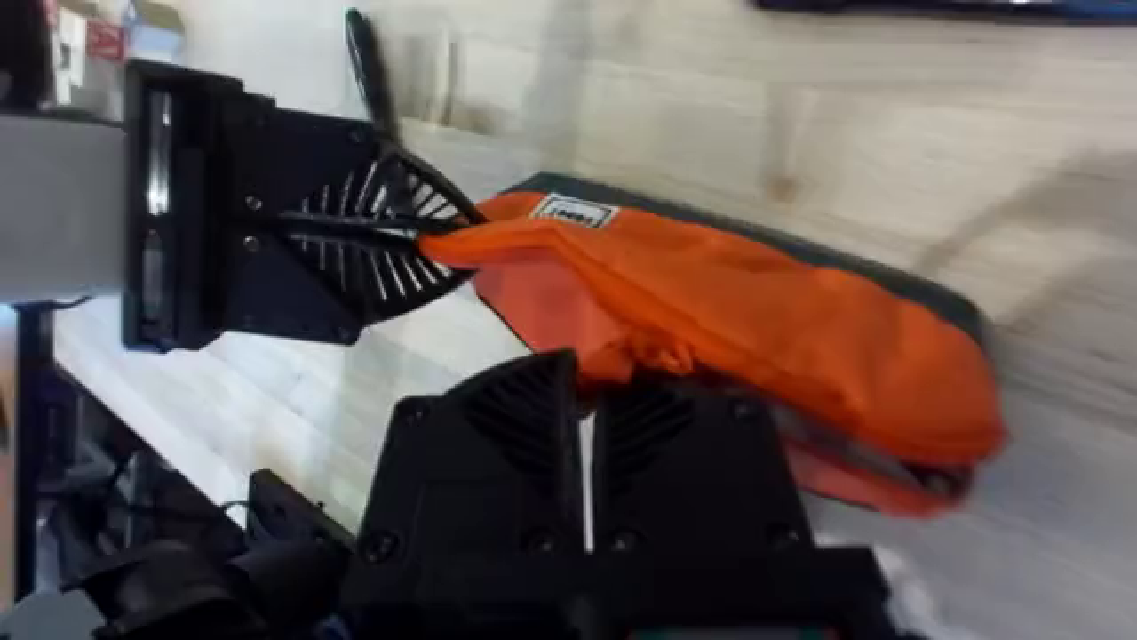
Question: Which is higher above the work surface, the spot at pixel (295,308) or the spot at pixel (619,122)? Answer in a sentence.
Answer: The one that's higher is the spot at pixel (295,308).

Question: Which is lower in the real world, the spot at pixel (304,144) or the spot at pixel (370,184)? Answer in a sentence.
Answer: Of the spot at pixel (304,144) and the spot at pixel (370,184), the spot at pixel (370,184) is lower.

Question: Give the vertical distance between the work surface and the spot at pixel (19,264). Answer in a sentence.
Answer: The spot at pixel (19,264) is 20.6 cm above the work surface.

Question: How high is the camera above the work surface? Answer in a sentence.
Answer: The lens's height over the work surface is 27.1 cm.

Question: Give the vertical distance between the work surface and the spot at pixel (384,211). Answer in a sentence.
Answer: The spot at pixel (384,211) is 10.1 cm above the work surface.

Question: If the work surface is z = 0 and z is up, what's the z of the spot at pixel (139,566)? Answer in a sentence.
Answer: Measured up from the work surface, the spot at pixel (139,566) is at 12.1 cm.

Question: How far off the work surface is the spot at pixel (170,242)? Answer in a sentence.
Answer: Relative to the work surface, the height of the spot at pixel (170,242) is 16.6 cm.

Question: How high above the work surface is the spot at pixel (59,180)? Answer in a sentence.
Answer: Relative to the work surface, the height of the spot at pixel (59,180) is 19.5 cm.

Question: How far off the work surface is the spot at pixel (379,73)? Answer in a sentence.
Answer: The spot at pixel (379,73) is 0.0 cm above the work surface.

